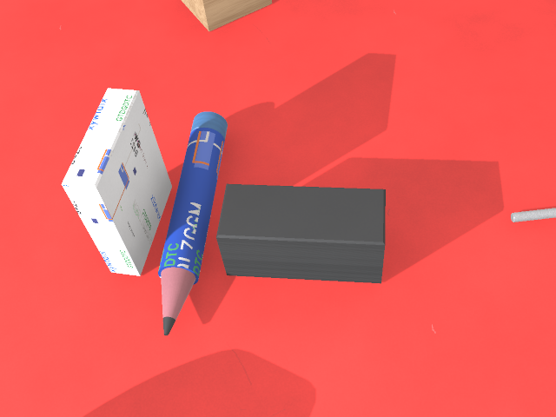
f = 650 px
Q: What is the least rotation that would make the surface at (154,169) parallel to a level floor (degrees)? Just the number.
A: 90
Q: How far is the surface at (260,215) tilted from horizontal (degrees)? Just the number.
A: 0
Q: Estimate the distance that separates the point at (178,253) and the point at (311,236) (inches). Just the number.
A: 2.5
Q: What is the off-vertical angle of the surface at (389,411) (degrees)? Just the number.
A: 90
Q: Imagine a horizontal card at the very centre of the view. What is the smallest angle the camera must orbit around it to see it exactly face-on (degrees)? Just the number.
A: 36
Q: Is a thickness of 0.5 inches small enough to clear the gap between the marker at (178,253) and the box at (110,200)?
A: no
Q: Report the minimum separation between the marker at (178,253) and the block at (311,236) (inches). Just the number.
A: 0.4
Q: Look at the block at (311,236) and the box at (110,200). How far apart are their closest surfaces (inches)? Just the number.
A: 1.5
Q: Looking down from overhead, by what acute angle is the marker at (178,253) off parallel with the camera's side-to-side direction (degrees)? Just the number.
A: 85
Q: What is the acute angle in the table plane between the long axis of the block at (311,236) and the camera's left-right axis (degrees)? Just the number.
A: 6
